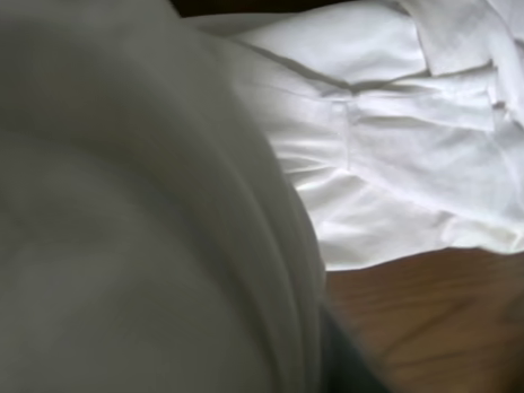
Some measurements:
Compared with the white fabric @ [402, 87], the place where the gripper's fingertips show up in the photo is lower.
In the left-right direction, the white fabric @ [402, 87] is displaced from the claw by 6 centimeters right.
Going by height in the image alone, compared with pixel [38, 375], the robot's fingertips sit higher.
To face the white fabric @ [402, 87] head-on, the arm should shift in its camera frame up.
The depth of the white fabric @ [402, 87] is 21 centimeters.
